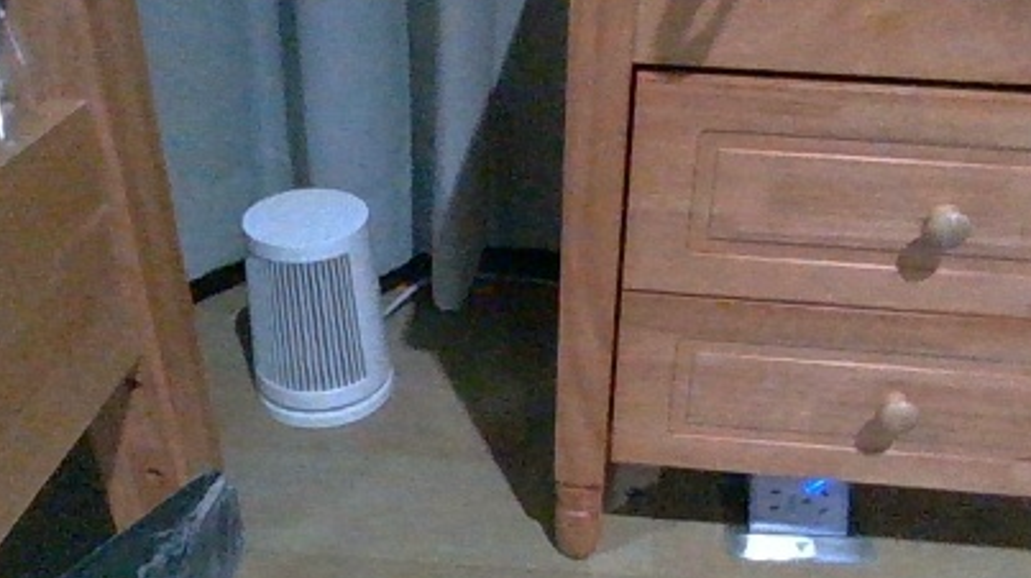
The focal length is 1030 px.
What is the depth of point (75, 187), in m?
0.523
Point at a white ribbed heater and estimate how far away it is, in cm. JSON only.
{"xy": [313, 308], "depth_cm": 88.3}
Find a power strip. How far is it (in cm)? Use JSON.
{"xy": [802, 515], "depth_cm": 81.5}
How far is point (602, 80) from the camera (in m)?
0.596
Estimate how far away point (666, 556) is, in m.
0.807
